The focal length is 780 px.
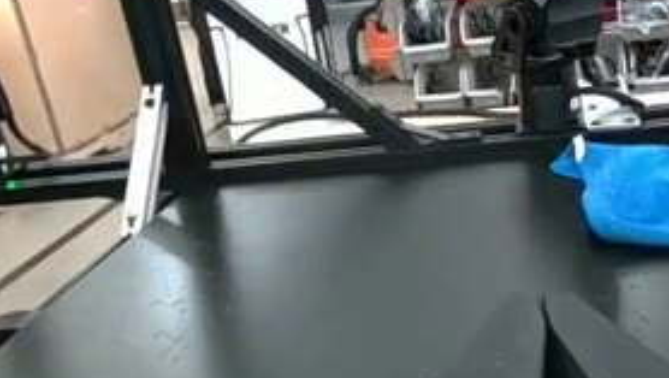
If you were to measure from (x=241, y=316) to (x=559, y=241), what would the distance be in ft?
0.727

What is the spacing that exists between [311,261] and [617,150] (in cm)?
27.7

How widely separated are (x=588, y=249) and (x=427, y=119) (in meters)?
0.329

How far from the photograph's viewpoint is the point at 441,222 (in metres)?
0.602

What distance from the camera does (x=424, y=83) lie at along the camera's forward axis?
2529 mm

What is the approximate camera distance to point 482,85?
2.416 meters

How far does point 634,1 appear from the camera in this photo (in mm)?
2098

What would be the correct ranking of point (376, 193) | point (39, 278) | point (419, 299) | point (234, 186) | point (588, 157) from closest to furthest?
point (419, 299)
point (588, 157)
point (376, 193)
point (234, 186)
point (39, 278)

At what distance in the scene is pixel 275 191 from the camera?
0.754 metres

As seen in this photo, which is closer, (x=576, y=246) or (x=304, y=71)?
(x=576, y=246)

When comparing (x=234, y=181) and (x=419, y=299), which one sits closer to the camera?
(x=419, y=299)

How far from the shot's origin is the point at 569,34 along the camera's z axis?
2.154ft

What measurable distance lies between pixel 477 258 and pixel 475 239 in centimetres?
3.2

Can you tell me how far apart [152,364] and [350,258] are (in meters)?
0.158

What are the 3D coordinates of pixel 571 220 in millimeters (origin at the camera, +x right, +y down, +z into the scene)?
(178, 23, 559)

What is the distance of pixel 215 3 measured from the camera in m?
0.737

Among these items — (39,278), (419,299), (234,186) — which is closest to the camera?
(419,299)

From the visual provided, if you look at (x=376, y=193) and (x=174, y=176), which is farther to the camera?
(x=174, y=176)

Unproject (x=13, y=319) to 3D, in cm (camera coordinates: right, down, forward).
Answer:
(-22.2, 9.1, 58.5)

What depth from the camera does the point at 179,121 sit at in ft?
2.595

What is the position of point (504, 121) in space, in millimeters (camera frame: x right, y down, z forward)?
(168, -66, 745)

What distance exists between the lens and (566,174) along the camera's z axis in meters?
0.642

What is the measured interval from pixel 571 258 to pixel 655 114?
27.1 cm
